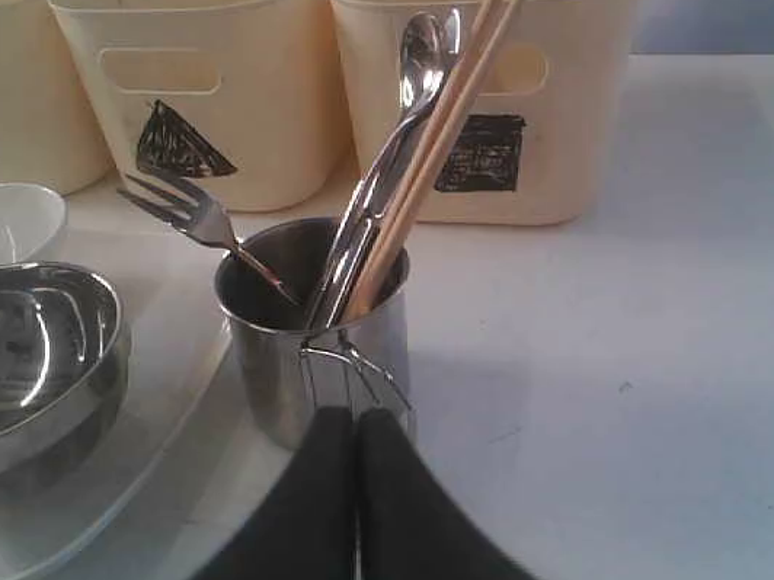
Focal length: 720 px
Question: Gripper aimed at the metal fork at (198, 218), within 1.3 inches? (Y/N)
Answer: N

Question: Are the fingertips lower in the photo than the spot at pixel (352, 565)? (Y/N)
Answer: N

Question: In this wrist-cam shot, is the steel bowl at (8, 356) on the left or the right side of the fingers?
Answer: left

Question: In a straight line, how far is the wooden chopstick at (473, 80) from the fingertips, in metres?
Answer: 0.20

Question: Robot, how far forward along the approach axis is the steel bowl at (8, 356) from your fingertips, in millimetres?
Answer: 175

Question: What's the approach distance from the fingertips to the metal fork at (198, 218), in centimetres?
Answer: 15

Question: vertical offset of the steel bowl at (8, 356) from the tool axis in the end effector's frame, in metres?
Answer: 0.07 down

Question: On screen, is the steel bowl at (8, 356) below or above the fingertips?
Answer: above

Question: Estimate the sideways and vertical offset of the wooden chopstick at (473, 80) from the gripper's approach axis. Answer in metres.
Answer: 0.05 right / 0.04 up

